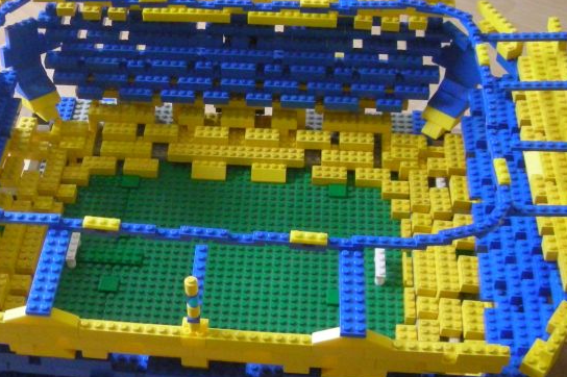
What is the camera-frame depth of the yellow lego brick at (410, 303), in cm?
85.3
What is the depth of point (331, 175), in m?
0.97
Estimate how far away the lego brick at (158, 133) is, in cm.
101.6
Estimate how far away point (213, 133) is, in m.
1.00
